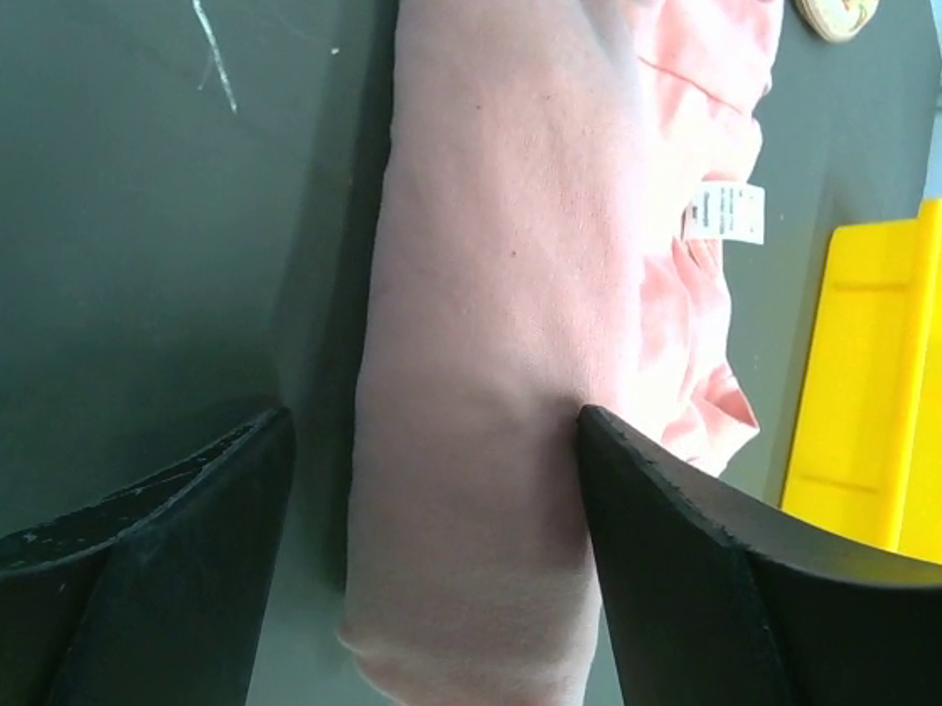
**Question:** To push the small white label seen at (725, 209) off the nearer of the photo's left and right edges, which side of it do I poke, left or right?
**Answer:** Left.

**Question:** If you push the small white label seen at (725, 209) sideways from its left side, as seen from the camera, does it move toward the gripper or away from the gripper?
**Answer:** Away from the gripper.

